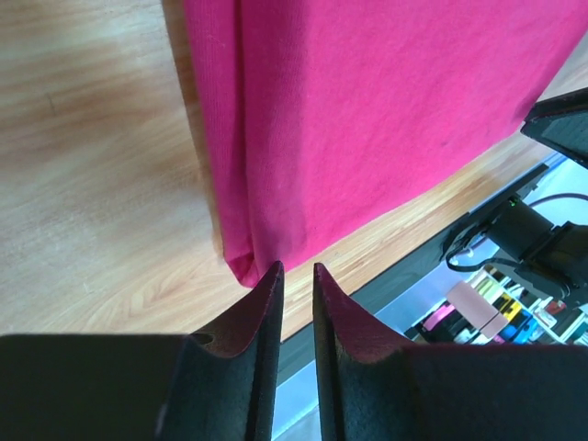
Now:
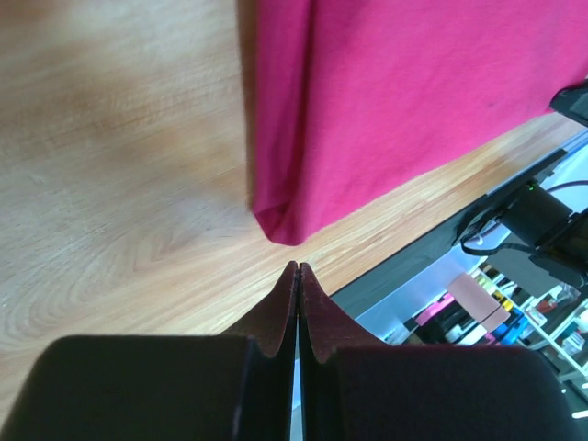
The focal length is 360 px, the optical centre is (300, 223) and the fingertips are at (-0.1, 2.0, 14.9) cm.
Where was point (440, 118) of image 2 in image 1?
[391, 165]
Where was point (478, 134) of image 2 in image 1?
[437, 169]
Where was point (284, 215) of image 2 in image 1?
[251, 262]
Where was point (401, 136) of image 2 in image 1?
[351, 188]
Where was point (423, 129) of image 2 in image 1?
[374, 177]
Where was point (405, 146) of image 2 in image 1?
[358, 195]
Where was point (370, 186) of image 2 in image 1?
[328, 232]
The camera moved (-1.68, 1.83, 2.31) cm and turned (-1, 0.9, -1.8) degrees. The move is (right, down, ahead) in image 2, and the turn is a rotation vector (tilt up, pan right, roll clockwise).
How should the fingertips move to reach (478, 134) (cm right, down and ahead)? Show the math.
In image 1: (437, 169)
Lens distortion: small
Without the rotation = (437, 169) rotated by (1, -0.9, 1.8) degrees = (433, 167)
Parallax in x = 433 - 478 = -45 px
Pixels from centre = 433 - 300 = 133 px
Depth = (focal length * move right - pixels from centre * move ahead) / parallax = (360 * (-1.68) - 133 * 2.31) / (-45) = (-604.8 - 307.23) / (-45) = -912.03 / (-45) = 20.3 cm
Right of the camera = (x - centre x) * depth / focal length = (478 - 300) * 20.3 / 360 = 10.0 cm
Down from the camera = (y - centre y) * depth / focal length = (134 - 223) * 20.3 / 360 = -5.0 cm
Offset = (right, down, depth) - fingertips = (10.0, -5.0, 20.3) - (-0.1, 2.0, 14.9) = (10.1, -7.0, 5.4) cm
Between the fingers? no
